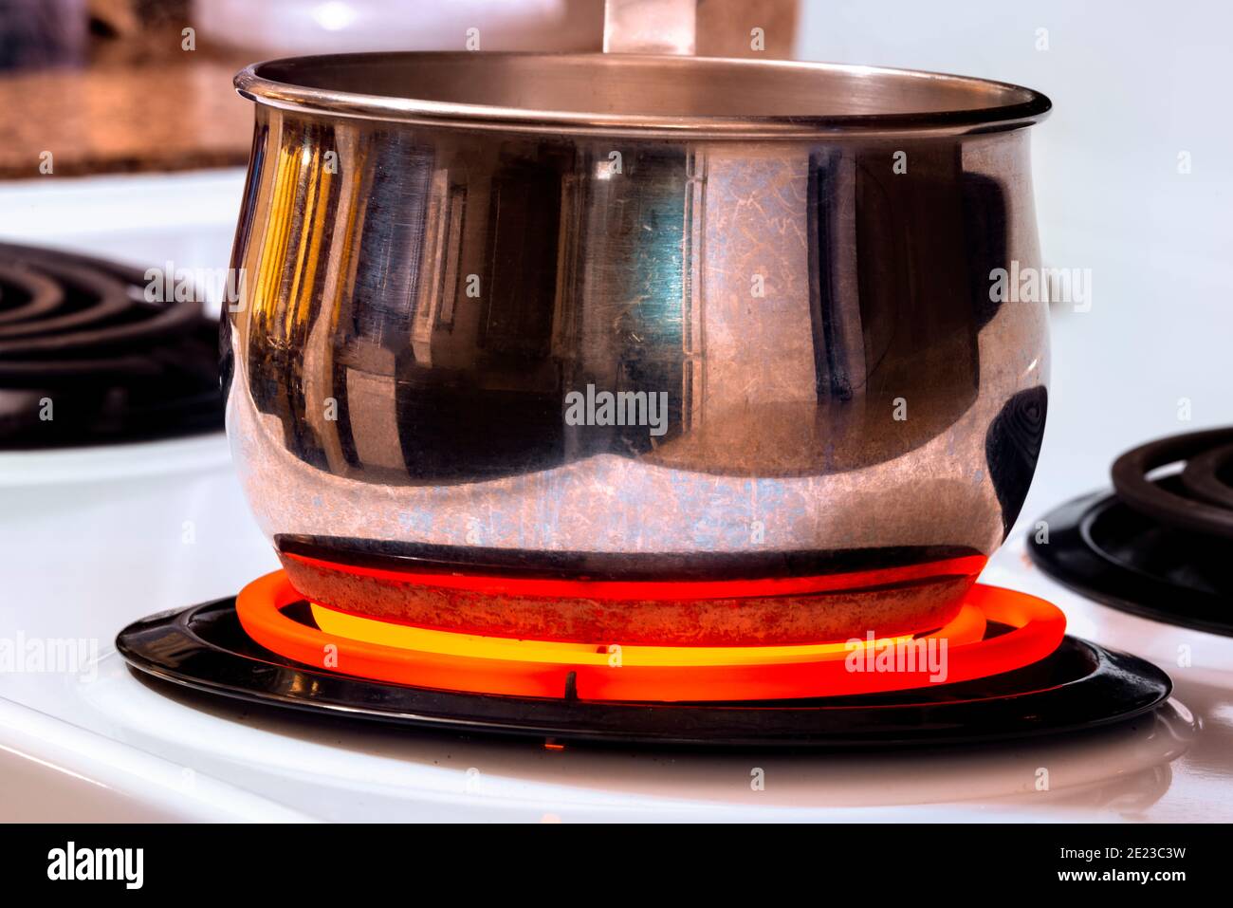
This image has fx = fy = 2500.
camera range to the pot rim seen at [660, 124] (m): 0.446
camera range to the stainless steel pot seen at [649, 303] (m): 0.456
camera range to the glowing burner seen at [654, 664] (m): 0.484
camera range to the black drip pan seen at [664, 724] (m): 0.465
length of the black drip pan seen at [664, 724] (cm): 19.5
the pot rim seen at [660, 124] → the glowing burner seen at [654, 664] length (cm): 10.6
